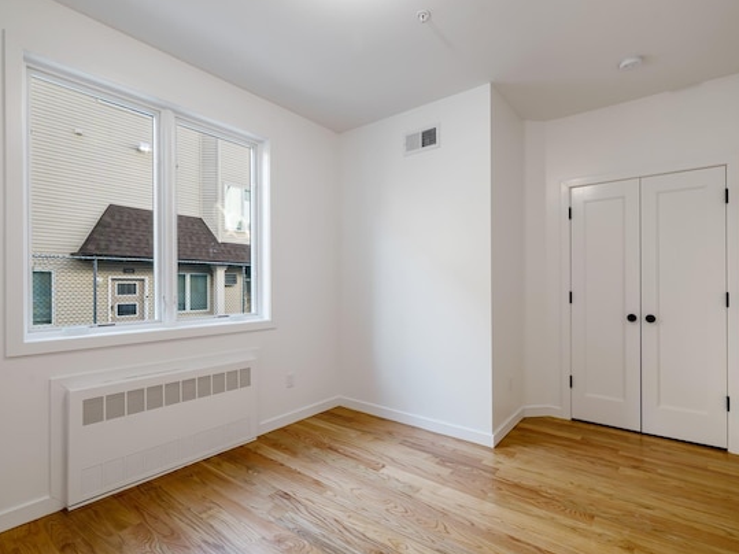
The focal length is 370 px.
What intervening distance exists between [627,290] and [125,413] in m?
3.77

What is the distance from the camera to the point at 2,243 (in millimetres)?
1933

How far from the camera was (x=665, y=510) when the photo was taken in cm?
199

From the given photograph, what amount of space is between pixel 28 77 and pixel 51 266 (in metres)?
1.06

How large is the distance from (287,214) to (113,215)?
1.31 metres

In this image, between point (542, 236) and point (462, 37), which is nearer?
point (462, 37)

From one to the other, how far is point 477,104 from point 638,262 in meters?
1.84

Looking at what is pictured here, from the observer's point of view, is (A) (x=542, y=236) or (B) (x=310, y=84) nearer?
(B) (x=310, y=84)

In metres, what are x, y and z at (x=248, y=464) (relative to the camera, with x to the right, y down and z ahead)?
(-0.83, 1.30, 2.61)

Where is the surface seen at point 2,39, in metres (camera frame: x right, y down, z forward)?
(-1.85, -1.20, 1.93)

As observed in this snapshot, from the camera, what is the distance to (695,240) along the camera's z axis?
278 centimetres

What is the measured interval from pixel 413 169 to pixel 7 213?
2.68 meters

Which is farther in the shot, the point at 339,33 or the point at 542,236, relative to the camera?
the point at 542,236

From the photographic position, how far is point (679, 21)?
211cm

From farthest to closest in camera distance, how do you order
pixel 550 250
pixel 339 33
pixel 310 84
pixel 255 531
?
pixel 550 250, pixel 310 84, pixel 339 33, pixel 255 531

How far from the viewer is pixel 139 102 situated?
255cm

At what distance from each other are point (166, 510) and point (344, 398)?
1.91 m

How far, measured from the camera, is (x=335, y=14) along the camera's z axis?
7.01 feet

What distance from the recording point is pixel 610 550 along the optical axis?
1702 millimetres

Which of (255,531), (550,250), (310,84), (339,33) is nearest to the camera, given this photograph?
(255,531)

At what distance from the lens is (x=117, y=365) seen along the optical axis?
2315 mm

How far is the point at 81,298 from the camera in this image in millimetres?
2326

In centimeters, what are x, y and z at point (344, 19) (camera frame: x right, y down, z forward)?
(-14, -149, 218)
